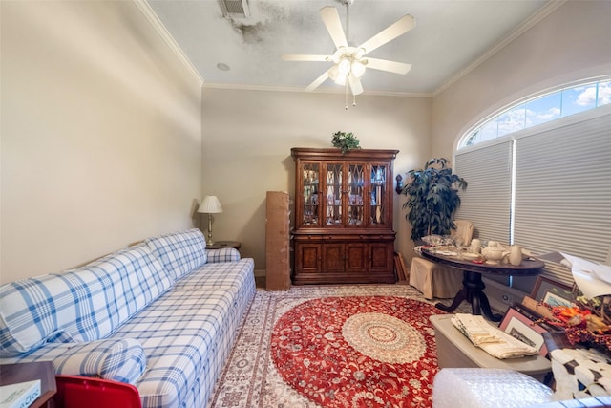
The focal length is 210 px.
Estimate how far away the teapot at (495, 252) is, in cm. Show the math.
Opposite edges: (480, 251), (507, 251)
Real size ≈ 26.1 cm
Apparent size = 507 − 480 = 27 px
Depth = focal length × real size ÷ apparent size = 210 × 26.1 ÷ 27 = 203.0 cm
